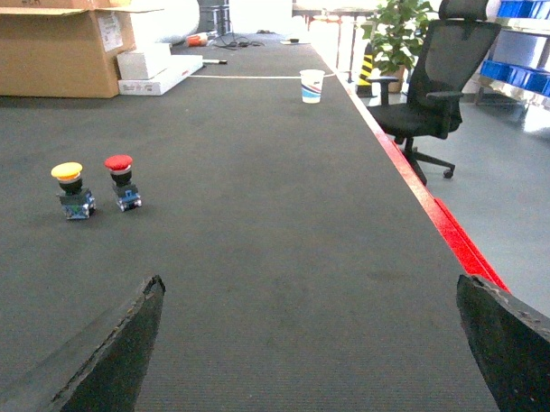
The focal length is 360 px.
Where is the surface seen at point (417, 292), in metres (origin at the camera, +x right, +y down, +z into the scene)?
(0.162, 0.099, 0.411)

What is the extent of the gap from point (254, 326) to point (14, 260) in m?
0.322

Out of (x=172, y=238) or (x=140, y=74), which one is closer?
(x=172, y=238)

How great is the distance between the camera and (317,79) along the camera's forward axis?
1069mm

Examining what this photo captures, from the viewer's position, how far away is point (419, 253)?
474 millimetres

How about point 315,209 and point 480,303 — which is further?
point 315,209

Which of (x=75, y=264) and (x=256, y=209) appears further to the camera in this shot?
(x=256, y=209)

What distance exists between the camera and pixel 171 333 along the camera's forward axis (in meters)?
0.359

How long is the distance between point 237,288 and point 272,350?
0.091m

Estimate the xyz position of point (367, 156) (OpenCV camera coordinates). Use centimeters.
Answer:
(19.3, -10.4, 76.3)

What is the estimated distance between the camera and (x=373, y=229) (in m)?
0.524

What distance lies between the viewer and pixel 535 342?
0.075 metres

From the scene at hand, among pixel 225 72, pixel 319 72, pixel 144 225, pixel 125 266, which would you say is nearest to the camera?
pixel 125 266

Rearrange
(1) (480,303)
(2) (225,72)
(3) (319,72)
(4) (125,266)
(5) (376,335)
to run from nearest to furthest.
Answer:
(1) (480,303)
(5) (376,335)
(4) (125,266)
(3) (319,72)
(2) (225,72)

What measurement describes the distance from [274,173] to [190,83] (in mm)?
815

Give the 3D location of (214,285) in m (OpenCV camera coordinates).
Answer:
(-0.070, 0.092, 0.417)

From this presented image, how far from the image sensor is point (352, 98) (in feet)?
3.843

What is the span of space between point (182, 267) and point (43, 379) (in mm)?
391

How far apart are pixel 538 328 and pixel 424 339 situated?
1.017 ft

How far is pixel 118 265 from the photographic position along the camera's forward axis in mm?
445

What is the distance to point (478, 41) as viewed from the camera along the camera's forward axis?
212.0 centimetres

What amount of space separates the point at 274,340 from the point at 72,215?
36.3 cm

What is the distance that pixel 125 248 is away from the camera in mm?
476
